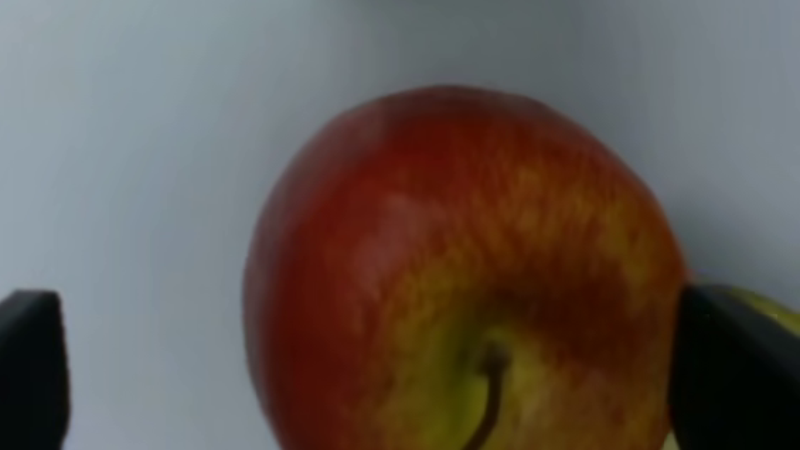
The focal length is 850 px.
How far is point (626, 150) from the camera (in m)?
0.204
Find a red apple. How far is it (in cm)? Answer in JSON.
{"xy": [459, 268], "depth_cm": 12.6}
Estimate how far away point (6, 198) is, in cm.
18.8
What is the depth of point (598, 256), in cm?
12.9
